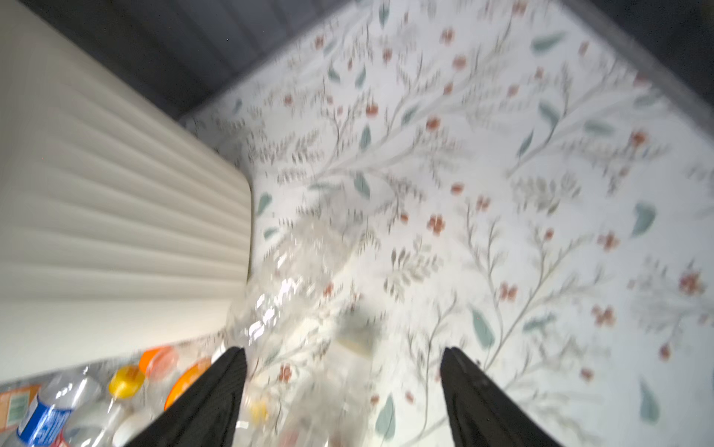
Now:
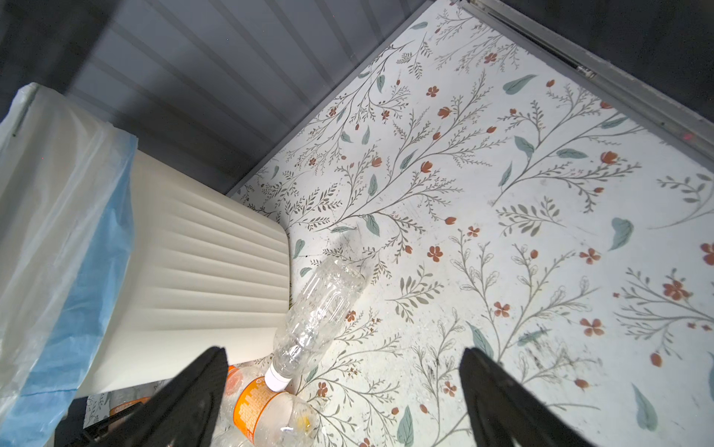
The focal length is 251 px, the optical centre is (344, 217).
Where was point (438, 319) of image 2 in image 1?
[434, 299]
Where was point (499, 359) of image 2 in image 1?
[500, 346]
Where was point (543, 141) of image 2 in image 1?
[570, 112]
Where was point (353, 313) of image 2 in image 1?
[330, 286]
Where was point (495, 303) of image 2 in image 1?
[501, 285]
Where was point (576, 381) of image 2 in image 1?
[582, 371]
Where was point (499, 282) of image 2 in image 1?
[507, 262]
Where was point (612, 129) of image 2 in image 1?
[645, 108]
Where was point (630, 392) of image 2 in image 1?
[636, 384]
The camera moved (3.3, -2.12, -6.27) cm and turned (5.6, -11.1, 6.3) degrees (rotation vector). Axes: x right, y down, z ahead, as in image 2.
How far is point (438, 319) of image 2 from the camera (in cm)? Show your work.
Same point in image 1: (434, 299)
Lens distortion: small
Without the rotation = (434, 299) rotated by (-5.6, 11.1, -6.3) degrees = (510, 322)
Parallax in x = 510 - 438 = 72 px
Pixels from centre = 510 - 344 = 166 px
Depth = (focal length × move right - pixels from centre × move ahead) / parallax = (251 × 3.3 - 166 × (-6.27)) / 72 = (828.3 - (-1040.82)) / 72 = 1869.12 / 72 = 26.0 cm
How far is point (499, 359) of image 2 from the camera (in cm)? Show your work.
Same point in image 1: (500, 346)
Lens distortion: small, but non-square pixels can throw off triangulation
Estimated depth ≈ 22.8 cm
